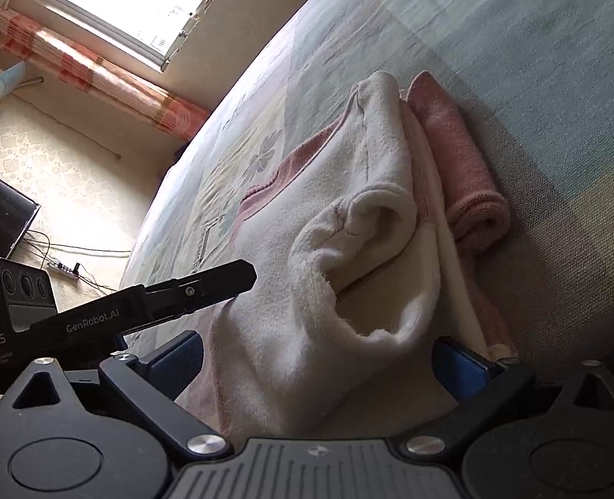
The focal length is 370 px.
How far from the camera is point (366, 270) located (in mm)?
153

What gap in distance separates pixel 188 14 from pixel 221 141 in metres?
2.095

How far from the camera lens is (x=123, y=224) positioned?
241.0 cm

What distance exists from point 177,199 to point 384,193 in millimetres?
1014

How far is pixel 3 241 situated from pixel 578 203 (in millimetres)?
2325

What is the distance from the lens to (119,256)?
2.252 m

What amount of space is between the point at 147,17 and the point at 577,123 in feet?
9.942

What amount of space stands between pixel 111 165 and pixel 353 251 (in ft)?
9.698

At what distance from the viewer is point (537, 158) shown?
0.553 ft

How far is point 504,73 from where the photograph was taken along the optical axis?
0.696 ft

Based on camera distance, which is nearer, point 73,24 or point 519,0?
point 519,0

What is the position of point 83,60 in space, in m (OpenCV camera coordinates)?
(-1.712, -1.431, 2.197)

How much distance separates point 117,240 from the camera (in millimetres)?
2306

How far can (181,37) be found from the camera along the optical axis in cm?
234.4

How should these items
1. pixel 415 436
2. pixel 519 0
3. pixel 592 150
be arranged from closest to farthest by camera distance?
1. pixel 415 436
2. pixel 592 150
3. pixel 519 0

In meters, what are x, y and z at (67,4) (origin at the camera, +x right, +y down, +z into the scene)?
(-1.934, -1.949, 2.029)

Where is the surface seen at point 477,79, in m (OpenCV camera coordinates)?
(0.124, -0.125, 0.234)

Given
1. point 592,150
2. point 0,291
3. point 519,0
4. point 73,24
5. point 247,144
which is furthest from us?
point 73,24

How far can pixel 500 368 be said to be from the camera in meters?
0.086

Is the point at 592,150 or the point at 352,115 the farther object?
the point at 352,115

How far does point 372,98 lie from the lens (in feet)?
0.742

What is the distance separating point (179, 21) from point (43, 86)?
1317 millimetres

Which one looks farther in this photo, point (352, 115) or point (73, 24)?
point (73, 24)
